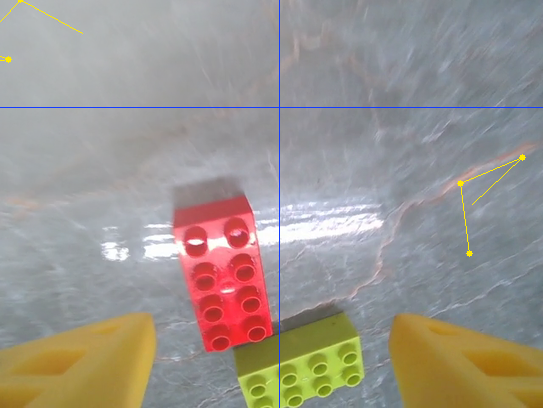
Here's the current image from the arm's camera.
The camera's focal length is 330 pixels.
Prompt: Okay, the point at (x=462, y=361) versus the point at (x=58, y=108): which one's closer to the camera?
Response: the point at (x=462, y=361)

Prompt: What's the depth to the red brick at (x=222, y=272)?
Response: 13.6 centimeters

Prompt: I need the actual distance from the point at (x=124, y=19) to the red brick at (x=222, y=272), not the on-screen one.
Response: 9.9 centimeters

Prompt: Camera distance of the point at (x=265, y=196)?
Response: 14.9 centimeters

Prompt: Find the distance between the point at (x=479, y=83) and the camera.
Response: 15.2 centimeters

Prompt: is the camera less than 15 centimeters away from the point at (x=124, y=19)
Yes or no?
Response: yes

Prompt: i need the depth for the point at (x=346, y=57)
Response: 13.4 centimeters

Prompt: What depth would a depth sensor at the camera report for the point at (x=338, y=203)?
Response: 15.8 centimeters

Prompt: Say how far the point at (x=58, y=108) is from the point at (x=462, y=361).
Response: 14.2 centimeters

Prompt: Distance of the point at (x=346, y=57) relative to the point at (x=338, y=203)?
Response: 6.4 centimeters

